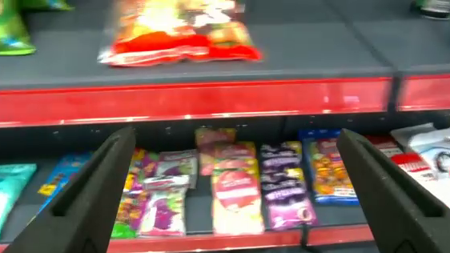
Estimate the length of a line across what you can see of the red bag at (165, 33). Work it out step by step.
Real size: about 15.6 cm
Edge pixels: (115, 33), (248, 33)
Size in pixels = 248 - 115 = 133 px
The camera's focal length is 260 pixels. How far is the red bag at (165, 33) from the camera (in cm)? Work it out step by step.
Depth = focal length * real size / size in pixels = 260 * 15.6 / 133 = 30.5 cm
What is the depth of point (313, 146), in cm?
71.2
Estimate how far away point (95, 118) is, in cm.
29.9
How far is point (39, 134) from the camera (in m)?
0.733
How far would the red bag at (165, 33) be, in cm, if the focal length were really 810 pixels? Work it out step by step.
Depth = focal length * real size / size in pixels = 810 * 15.6 / 133 = 95.0 cm
